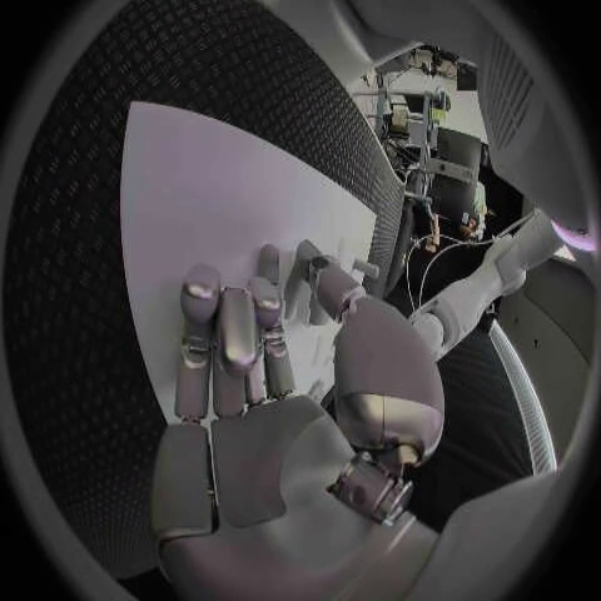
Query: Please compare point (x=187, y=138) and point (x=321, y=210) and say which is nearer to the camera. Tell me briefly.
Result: Closer: point (x=187, y=138)
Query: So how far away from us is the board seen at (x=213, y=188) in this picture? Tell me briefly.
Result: The depth is 8.8 centimetres.
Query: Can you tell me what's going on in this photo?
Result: A grey robotic hand reaches over a pale flat panel on a dark textured surface, with another robot arm and cluttered equipment in the background.
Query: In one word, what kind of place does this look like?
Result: lab
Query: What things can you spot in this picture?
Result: robot hand, pale flat panel, dark textured surface, robot arm, cables, background clutter
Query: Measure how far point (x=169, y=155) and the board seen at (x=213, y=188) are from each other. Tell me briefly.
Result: Around 3.1 centimetres.
